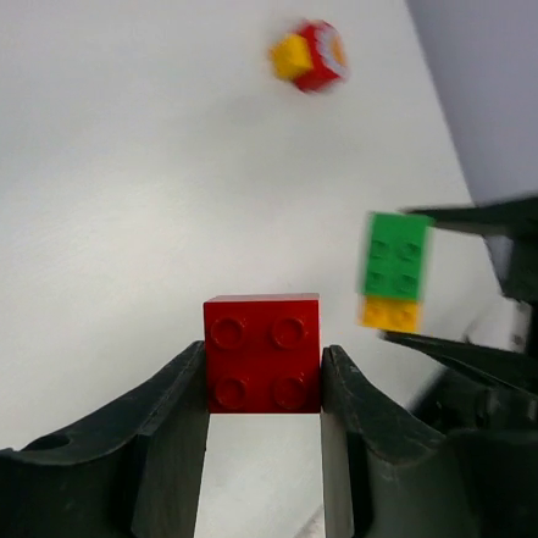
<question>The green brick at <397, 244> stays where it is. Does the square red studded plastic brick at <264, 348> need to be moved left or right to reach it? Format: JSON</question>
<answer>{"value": "right"}</answer>
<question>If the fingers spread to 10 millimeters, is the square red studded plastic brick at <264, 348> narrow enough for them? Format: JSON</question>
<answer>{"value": false}</answer>
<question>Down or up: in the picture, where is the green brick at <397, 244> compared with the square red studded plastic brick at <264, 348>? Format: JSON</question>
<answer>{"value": "up"}</answer>
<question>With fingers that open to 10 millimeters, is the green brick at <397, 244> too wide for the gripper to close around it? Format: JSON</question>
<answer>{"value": true}</answer>
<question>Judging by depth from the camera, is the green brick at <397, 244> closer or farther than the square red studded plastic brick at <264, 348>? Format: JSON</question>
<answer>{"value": "farther"}</answer>
